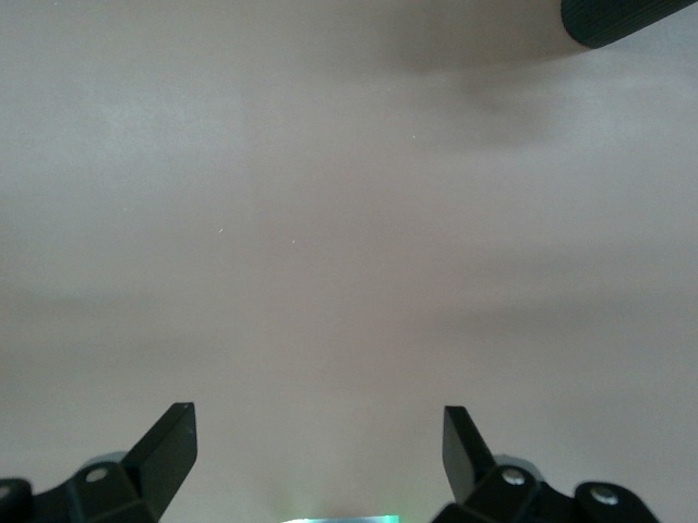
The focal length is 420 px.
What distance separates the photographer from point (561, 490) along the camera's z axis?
0.646 m

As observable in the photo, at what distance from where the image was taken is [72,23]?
515 millimetres

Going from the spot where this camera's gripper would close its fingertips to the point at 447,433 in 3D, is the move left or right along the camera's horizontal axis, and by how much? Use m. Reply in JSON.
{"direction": "right", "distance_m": 0.043}

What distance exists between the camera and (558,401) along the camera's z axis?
0.619 meters

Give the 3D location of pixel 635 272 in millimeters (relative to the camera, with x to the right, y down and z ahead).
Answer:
(392, 13, 578)

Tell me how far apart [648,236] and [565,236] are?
4.48 inches

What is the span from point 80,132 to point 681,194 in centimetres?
79.5

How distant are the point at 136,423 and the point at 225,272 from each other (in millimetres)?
277

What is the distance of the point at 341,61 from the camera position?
0.524 metres

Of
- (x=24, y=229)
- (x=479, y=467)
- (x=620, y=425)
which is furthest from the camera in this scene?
(x=620, y=425)

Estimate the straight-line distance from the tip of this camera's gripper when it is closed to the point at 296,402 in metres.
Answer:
0.485

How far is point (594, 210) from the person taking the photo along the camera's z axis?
1.842ft

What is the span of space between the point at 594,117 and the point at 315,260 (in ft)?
1.338

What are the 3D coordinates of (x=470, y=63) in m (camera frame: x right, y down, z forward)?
(0.148, -0.249, 0.524)

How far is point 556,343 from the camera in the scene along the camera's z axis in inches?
23.64

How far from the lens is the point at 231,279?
58.3 centimetres

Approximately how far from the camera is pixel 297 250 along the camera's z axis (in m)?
0.574

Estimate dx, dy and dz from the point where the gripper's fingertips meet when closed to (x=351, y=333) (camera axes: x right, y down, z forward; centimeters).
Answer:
(1.1, 4.0, 43.5)

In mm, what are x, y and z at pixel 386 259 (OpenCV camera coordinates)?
(47, -5, 576)

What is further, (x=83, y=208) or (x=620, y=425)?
(x=620, y=425)

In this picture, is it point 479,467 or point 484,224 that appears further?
point 484,224

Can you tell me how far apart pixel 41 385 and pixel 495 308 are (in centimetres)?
67.0

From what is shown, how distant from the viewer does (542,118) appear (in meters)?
0.537

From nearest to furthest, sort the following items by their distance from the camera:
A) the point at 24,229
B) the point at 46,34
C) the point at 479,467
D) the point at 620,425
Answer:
1. the point at 479,467
2. the point at 46,34
3. the point at 24,229
4. the point at 620,425

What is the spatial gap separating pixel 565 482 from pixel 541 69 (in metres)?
0.601

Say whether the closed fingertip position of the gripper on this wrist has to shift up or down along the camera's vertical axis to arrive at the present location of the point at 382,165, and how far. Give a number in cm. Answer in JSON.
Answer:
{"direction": "up", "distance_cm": 18.8}

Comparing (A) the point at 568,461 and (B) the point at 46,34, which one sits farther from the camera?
(A) the point at 568,461
